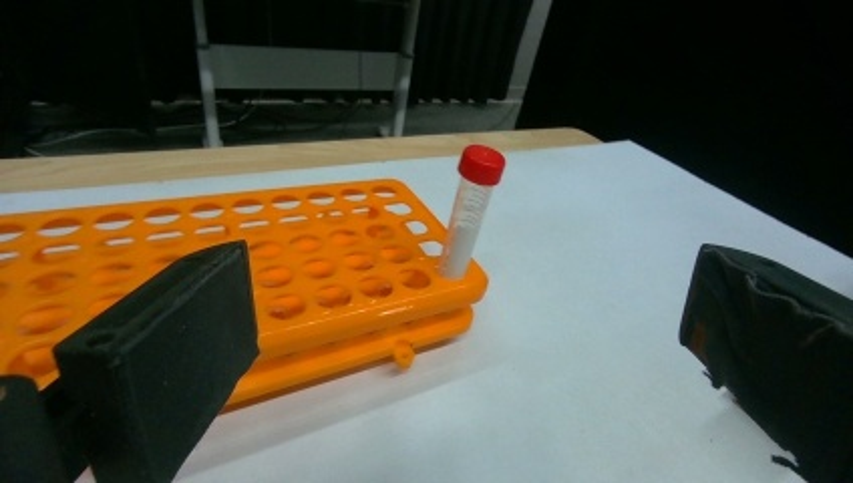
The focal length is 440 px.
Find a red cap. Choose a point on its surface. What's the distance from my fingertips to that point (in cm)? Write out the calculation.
Where the fingertips would meet: at (463, 271), depth ≈ 11.4 cm
Red cap: at (481, 164), depth ≈ 19.8 cm
Ahead = object depth − fingertip depth = 19.8 − 11.4 = 8.4 cm
Right of the fingertips ≈ 1.5 cm
Down from the fingertips ≈ -4.3 cm
Straight-line distance = √(ahead² + right² + down²) = √(8.4² + 1.5² + (-4.3)²) = 9.6 cm
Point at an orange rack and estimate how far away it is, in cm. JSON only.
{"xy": [357, 304], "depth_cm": 21.1}
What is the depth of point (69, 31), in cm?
135.5
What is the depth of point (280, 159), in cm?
44.9
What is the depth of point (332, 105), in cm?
221.8
